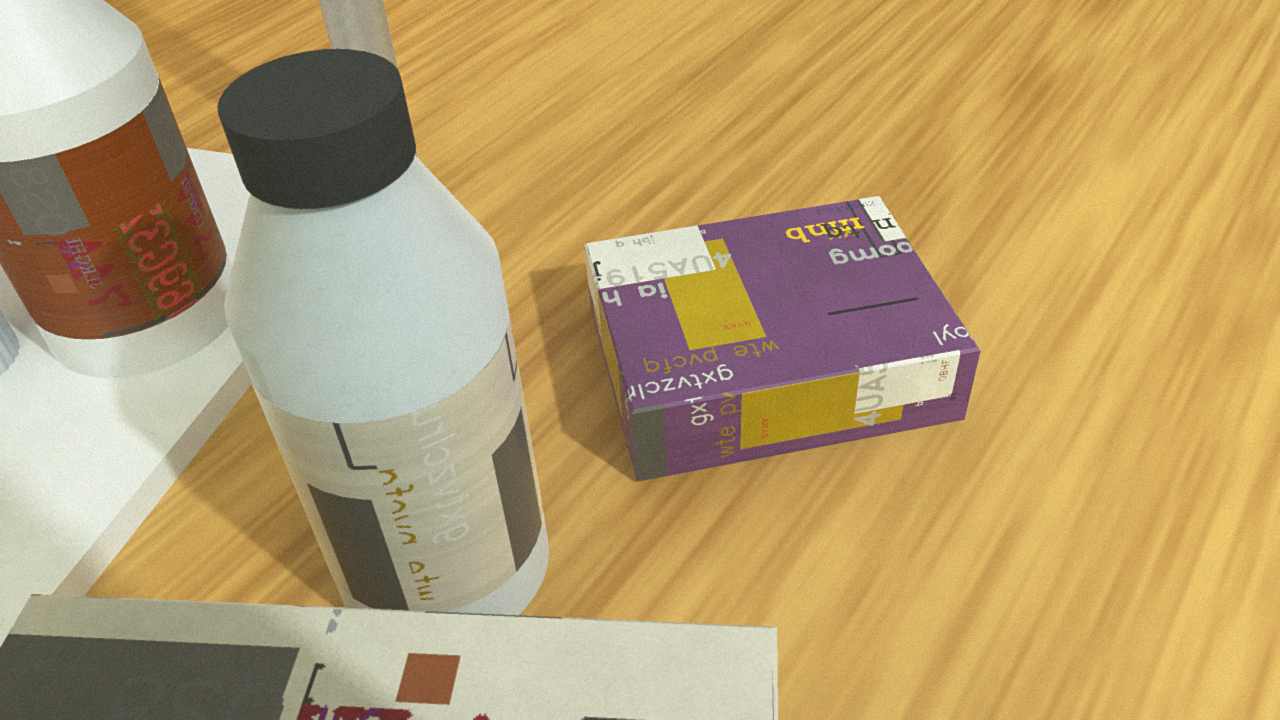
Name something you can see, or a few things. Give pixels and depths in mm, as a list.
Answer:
- box (774, 336): 279 mm

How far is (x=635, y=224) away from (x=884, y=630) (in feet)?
0.560

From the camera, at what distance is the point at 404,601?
232 mm

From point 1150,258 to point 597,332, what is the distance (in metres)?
0.176

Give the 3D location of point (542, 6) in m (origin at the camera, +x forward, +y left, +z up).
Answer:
(0.490, 0.045, 0.162)

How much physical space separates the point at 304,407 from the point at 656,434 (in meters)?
0.100

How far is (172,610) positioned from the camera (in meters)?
0.172

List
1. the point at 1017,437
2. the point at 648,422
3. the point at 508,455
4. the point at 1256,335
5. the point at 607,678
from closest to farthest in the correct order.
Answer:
the point at 607,678
the point at 508,455
the point at 648,422
the point at 1017,437
the point at 1256,335

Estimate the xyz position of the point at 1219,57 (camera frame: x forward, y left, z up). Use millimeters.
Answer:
(427, -232, 121)

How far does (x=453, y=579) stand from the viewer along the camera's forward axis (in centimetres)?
23.0

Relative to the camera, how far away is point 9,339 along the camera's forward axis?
12.25 inches

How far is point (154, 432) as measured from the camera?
289 millimetres

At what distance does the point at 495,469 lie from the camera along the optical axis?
21.9 cm

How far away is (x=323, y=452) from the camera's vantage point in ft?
0.658

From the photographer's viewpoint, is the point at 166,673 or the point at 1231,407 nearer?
the point at 166,673

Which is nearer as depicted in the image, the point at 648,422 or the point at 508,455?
the point at 508,455

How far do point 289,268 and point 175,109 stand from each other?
300mm

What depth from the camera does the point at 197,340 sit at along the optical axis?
12.21 inches
